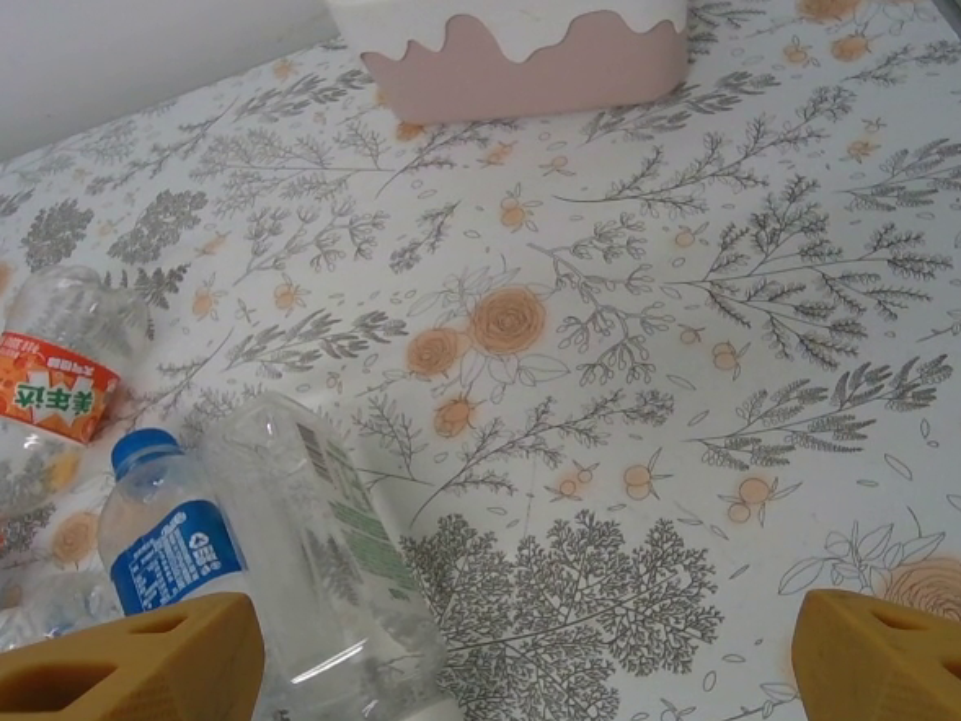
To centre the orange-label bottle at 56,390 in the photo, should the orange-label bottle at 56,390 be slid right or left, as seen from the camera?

right

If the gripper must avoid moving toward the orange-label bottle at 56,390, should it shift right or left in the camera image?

right

